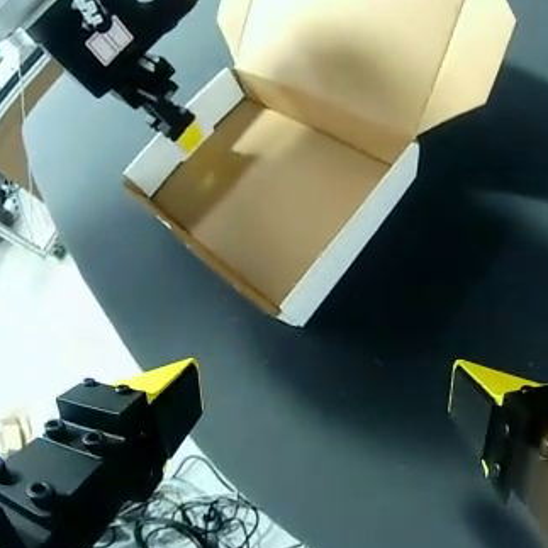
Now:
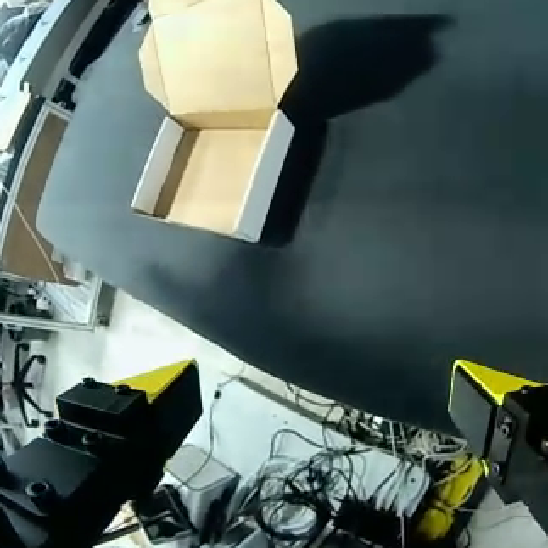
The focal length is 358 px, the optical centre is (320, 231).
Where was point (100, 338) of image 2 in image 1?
[50, 265]
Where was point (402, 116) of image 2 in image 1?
out of view
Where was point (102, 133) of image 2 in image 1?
hidden
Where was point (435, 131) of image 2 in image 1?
out of view
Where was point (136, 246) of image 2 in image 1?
[113, 227]
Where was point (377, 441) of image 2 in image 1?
hidden
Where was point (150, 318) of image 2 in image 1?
hidden
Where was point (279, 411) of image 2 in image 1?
hidden
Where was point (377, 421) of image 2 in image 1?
hidden
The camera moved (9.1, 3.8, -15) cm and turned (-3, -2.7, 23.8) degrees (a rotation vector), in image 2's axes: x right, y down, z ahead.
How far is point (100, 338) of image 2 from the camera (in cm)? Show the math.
Same point in image 1: (50, 265)
Lens distortion: too large to triangulate
Estimated depth ≈ 157.6 cm
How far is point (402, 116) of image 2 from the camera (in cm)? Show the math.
Same point in image 1: out of view, so can't triangulate
Estimated depth ≈ 36.2 cm
